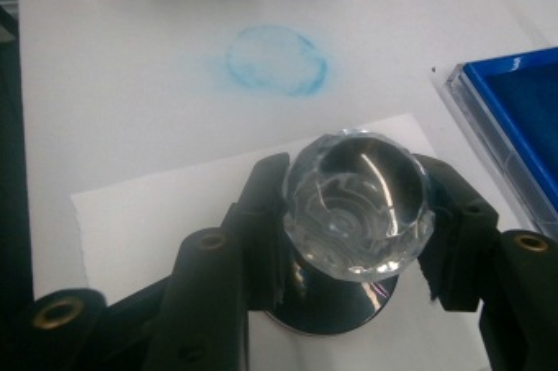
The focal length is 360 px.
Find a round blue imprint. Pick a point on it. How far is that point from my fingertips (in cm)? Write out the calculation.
Where the fingertips would meet: pixel (348, 195), depth ≈ 11.2 cm
Round blue imprint: pixel (275, 62), depth ≈ 17.2 cm
Forward = object depth - fingertip depth = 17.2 - 11.2 = 6.0 cm
Right of the fingertips ≈ -3.0 cm
Down from the fingertips ≈ -6.1 cm
Total distance = √(forward² + right² + down²) = √(6.0² + (-3.0)² + (-6.1)²) = 9.1 cm
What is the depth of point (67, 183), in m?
0.129
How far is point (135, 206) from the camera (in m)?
0.129
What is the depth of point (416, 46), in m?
0.196
